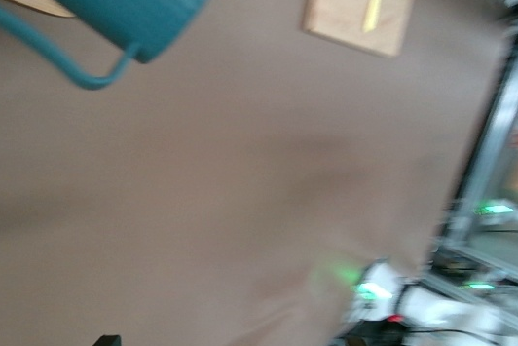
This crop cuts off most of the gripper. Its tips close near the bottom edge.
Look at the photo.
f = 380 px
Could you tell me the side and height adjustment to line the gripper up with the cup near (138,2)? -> Left: 1.8 in, up: 6.0 in
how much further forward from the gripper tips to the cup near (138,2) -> 1.0 in
